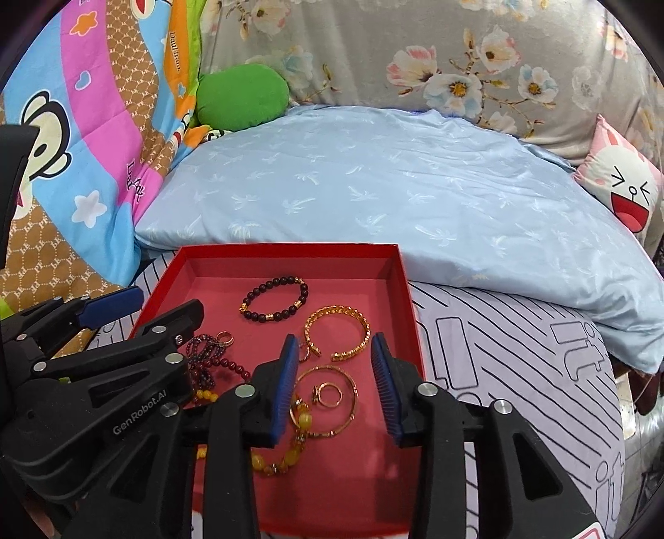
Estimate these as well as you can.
Operator: Tell me the distance from the viewpoint to the striped sheet at pixel (498, 353). Report lengths in inches. A rough figure will do.
Robot: 8 in
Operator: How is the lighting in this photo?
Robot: Bright and fairly even
Operator: Measured from the camera, is the spot at pixel (381, 96) farther than the spot at pixel (347, 144)? (yes/no)
Robot: yes
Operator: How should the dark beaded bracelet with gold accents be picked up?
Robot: Grip it gently by the beads and lift slowly so the string isn't strained.
Operator: Work out how far the spot at pixel (494, 207) is from the camera's viewpoint. Report lengths in inches. A rough figure will do.
Robot: 13 in
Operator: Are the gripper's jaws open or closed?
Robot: Open
Operator: How far is the spot at pixel (431, 227) from where the picture was taken? Report lengths in inches. A rough figure will do.
Robot: 11 in
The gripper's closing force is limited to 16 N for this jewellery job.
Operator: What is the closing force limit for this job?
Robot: 16 N
